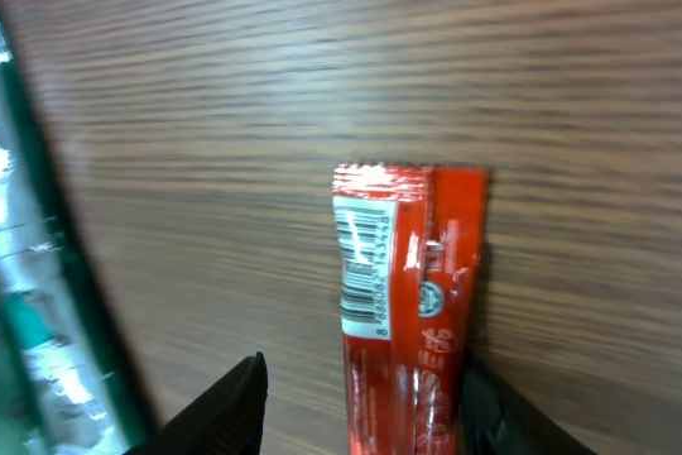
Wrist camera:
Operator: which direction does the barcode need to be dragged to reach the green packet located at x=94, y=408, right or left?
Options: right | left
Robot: left
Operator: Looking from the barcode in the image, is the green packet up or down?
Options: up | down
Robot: down
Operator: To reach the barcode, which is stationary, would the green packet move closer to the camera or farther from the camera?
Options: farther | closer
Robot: closer
